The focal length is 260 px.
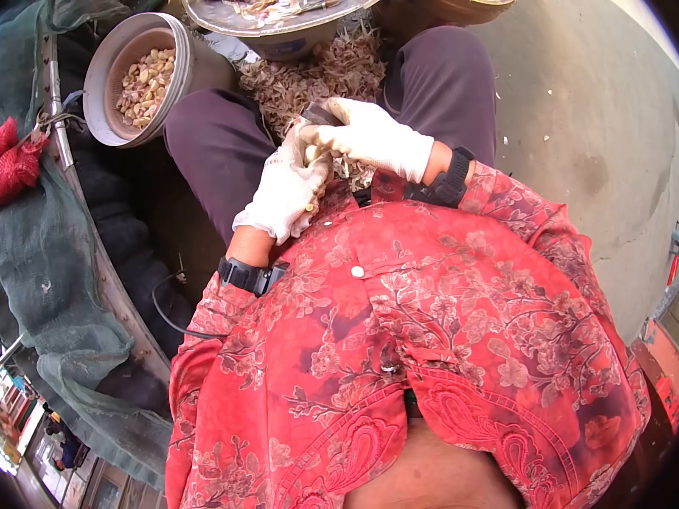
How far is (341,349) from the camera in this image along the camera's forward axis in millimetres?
181

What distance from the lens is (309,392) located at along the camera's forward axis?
160 mm

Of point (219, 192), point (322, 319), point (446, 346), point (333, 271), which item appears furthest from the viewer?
point (219, 192)

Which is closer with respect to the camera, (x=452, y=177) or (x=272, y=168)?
(x=452, y=177)

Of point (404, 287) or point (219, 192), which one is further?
point (219, 192)

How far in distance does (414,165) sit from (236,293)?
235 millimetres

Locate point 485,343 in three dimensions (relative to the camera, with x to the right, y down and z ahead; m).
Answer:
(0.100, 0.062, 0.151)

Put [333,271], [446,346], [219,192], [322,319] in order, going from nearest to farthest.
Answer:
[446,346] → [322,319] → [333,271] → [219,192]

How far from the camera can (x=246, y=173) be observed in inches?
12.40

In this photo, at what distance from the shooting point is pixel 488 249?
0.671 ft

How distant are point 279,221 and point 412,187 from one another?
0.521ft

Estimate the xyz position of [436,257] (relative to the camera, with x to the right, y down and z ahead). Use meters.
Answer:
(0.079, 0.003, 0.204)

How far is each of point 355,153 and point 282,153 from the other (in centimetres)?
8.5

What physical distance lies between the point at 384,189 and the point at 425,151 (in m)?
0.111

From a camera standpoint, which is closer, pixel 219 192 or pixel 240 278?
pixel 240 278

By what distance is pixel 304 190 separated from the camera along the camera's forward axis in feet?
0.925

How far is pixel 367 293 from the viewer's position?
20.7 centimetres

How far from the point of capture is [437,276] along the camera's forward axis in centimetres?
19.1

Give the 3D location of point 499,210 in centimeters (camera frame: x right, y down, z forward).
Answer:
(16.2, -4.3, 22.5)

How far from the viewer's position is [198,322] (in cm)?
27.3

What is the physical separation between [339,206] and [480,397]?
261 millimetres

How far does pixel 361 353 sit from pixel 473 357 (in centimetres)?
8.1

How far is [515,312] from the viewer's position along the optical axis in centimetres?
16.3
